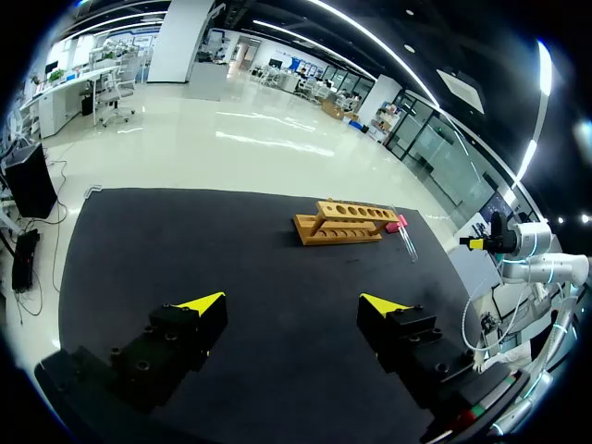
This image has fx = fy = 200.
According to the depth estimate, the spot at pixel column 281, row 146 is 8.4 ft from the camera.
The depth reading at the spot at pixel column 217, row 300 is 0.3 ft.
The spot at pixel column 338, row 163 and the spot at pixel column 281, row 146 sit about 3.1 ft from each other.
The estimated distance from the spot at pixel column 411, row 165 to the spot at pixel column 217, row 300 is 20.0 ft.
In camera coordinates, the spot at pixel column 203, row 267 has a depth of 0.8 ft.
